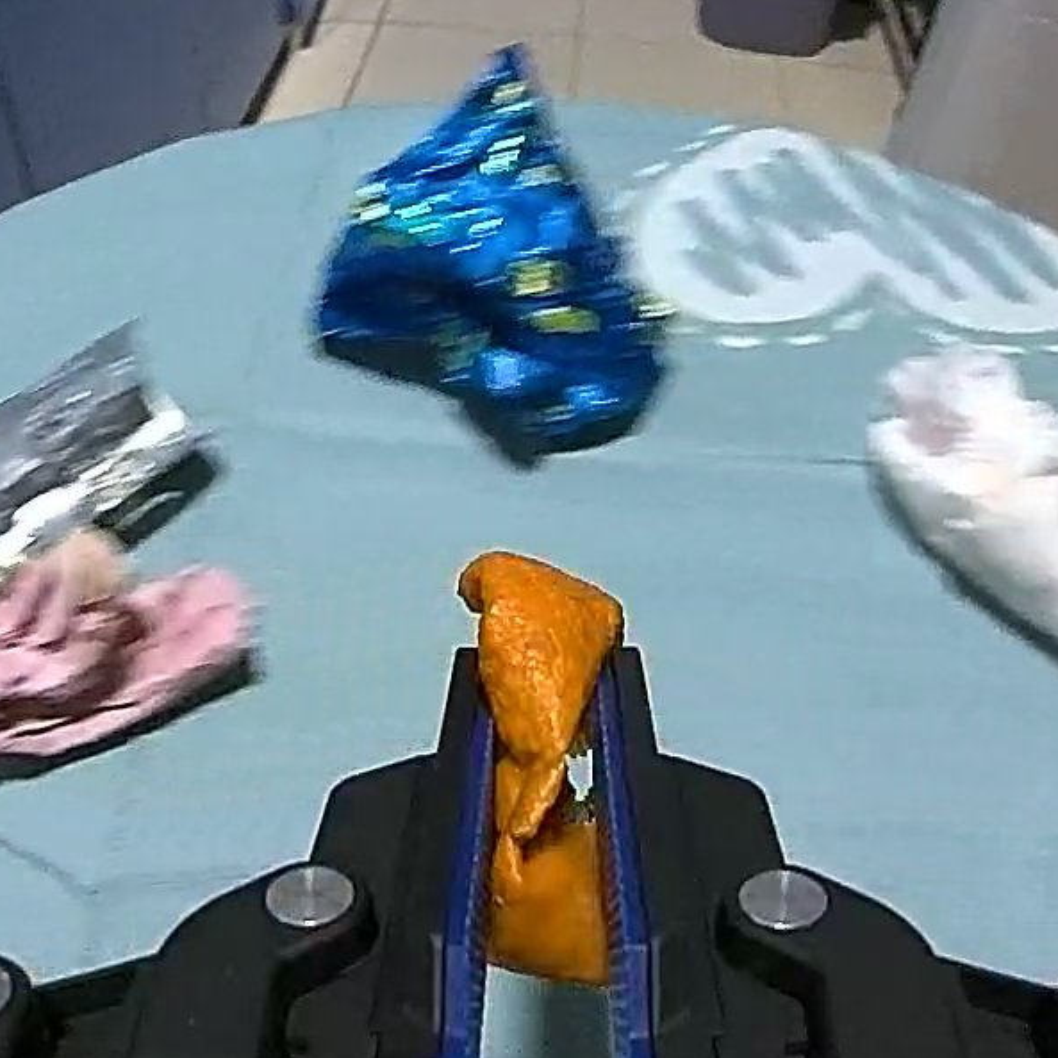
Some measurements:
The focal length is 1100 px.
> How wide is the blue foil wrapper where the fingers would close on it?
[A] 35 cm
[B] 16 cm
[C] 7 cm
[C] 7 cm
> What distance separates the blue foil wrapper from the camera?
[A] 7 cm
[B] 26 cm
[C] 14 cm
[B] 26 cm
